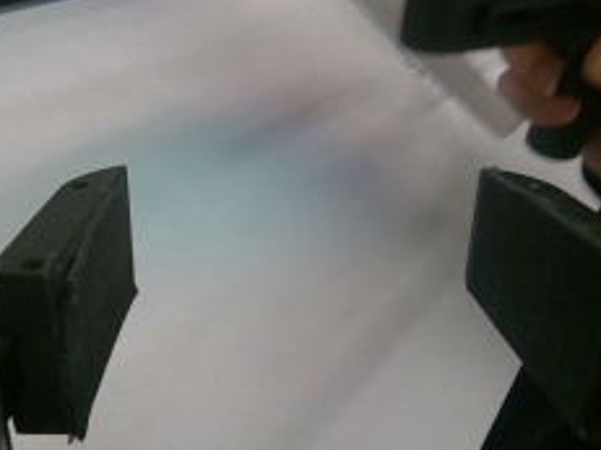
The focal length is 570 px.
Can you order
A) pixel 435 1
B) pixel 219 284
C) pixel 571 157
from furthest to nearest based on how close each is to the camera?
1. pixel 571 157
2. pixel 219 284
3. pixel 435 1

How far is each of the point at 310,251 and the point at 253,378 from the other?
0.067 meters

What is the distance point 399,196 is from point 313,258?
7.8 cm

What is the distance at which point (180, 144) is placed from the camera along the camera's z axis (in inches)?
9.47

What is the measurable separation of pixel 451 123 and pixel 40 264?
1.112ft

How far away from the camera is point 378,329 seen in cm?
26.2

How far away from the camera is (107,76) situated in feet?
0.763

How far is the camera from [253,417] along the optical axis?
20.8 centimetres

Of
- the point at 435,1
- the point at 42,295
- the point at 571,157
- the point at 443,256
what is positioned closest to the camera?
the point at 42,295

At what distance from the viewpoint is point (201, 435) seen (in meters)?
0.194

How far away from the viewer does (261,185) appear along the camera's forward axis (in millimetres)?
258

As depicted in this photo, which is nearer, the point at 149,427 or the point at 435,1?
the point at 435,1

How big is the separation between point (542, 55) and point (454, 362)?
0.474 ft

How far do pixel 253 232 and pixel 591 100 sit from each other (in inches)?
5.89

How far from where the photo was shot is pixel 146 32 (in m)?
0.256

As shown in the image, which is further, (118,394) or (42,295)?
(118,394)

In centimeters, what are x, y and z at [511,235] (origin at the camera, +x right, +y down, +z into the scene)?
(3.4, 0.2, 9.7)

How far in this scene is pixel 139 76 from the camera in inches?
9.54

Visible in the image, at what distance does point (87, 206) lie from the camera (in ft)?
0.272

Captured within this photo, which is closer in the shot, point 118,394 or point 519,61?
point 118,394

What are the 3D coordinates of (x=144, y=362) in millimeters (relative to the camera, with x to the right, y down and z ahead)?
(-54, 48, 193)

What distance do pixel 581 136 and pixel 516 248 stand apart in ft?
0.614

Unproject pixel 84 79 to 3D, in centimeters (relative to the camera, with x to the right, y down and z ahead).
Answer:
(-9.0, -6.1, 22.5)
